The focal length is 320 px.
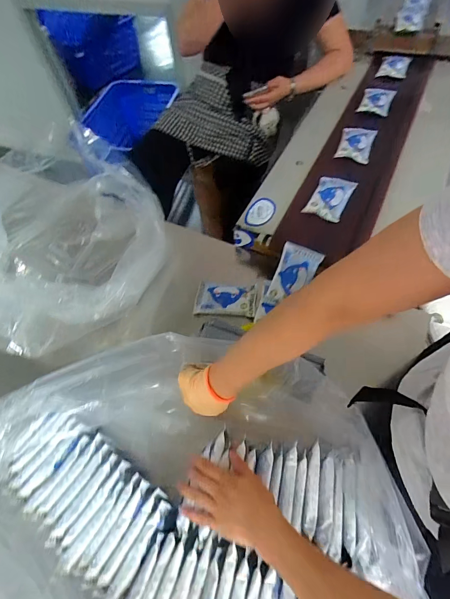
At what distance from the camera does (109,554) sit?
1.472 feet

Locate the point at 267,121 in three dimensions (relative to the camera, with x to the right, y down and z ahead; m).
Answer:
(0.161, -0.671, 1.189)

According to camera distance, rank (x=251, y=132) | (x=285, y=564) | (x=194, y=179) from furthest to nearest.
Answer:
1. (x=194, y=179)
2. (x=251, y=132)
3. (x=285, y=564)

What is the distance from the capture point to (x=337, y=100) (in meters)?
1.02

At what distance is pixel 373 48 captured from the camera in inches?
45.44

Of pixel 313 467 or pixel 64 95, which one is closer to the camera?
pixel 313 467

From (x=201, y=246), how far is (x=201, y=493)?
570mm

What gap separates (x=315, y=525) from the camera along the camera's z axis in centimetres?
44.2

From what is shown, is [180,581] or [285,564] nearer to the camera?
[285,564]

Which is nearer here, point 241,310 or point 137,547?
point 137,547

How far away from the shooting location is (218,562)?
17.17 inches

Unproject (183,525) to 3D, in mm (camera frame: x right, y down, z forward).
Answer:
(-60, 327, 458)

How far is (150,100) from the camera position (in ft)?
7.22

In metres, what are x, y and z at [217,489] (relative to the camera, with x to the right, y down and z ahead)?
(-0.011, 0.274, 0.457)

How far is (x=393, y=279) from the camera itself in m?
0.26

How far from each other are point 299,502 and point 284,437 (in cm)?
10.2

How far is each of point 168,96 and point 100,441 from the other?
7.509ft

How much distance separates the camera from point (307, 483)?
1.548ft

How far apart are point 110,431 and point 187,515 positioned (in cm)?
18.8

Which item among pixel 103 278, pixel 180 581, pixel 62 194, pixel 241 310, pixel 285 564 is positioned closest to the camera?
pixel 285 564

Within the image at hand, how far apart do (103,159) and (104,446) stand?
2.192 feet

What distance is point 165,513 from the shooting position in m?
0.47

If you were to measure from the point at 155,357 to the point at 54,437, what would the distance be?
0.21 m
